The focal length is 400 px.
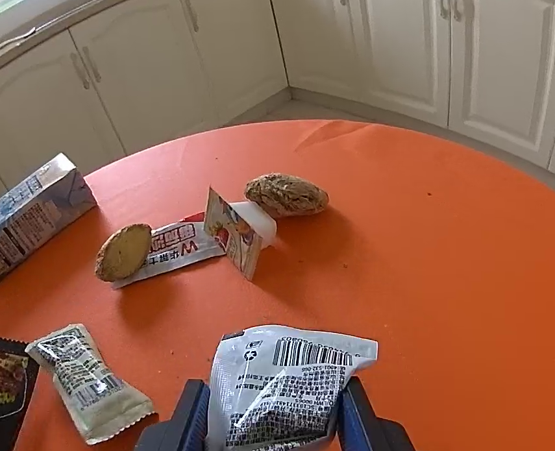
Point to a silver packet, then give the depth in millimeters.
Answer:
(285, 386), 105 millimeters

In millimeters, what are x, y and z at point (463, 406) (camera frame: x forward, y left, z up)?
(139, -77, -71)

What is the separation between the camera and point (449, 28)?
3.704 feet

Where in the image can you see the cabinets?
(408, 36)

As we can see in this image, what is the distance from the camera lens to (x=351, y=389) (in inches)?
4.08

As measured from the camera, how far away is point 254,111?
5.853 feet

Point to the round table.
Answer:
(505, 315)

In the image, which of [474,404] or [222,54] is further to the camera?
[222,54]

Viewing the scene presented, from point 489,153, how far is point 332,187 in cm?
132.6

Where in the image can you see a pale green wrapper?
(90, 379)

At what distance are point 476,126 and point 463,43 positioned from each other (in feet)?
1.04

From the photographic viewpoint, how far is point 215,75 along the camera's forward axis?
1.56m

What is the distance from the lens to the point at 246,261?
0.21m

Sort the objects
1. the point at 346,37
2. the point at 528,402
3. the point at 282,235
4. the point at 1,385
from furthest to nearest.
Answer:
1. the point at 346,37
2. the point at 282,235
3. the point at 1,385
4. the point at 528,402

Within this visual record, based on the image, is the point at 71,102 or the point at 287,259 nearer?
the point at 287,259

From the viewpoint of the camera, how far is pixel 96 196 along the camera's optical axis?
30.5cm

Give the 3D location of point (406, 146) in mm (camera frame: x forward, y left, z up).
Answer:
(272, -90, 58)

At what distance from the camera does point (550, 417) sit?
124mm

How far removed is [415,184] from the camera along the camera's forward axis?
24.2 cm

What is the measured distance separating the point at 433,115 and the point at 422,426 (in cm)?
147.6

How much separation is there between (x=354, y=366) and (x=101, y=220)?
0.762 ft
